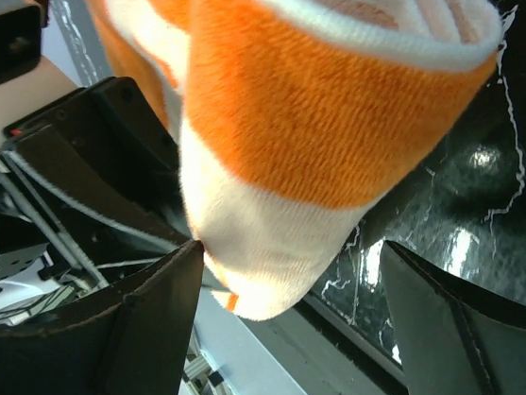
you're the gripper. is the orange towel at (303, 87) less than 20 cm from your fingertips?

yes

